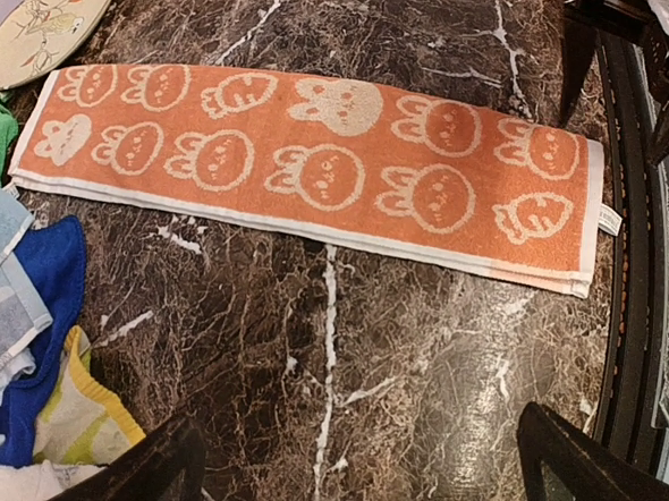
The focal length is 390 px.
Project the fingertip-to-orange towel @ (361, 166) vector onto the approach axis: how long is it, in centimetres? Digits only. 19.8
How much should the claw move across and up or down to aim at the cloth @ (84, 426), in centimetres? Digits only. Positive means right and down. -18.4, +11.4
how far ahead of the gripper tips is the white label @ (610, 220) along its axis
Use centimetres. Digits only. 17.4
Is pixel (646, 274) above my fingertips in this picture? Yes.
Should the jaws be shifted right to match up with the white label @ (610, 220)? Yes.
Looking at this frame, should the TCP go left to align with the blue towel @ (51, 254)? Yes.
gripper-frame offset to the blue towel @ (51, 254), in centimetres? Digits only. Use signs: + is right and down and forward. -23.5, +2.6, +14.5
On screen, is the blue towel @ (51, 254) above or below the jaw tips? Above.
